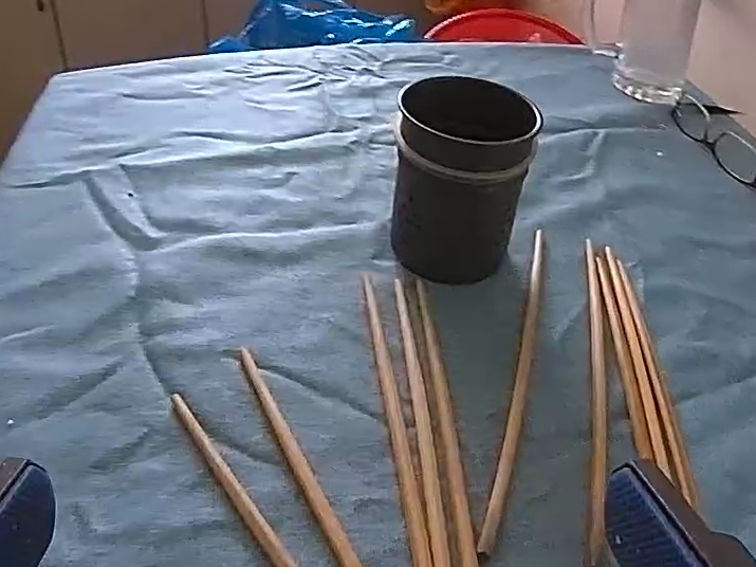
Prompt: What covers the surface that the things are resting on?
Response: They are resting on a wrinkled blue-grey cloth.

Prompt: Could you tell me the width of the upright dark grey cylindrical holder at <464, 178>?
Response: 7.1 cm.

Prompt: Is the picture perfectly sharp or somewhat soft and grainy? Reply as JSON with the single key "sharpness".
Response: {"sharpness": "somewhat soft and grainy"}

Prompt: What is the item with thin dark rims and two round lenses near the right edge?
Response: A pair of glasses

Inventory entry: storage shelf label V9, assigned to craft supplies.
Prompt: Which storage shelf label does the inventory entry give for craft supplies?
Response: The storage shelf label for craft supplies is V9.

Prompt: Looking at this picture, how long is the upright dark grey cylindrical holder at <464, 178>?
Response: 12.5 cm.

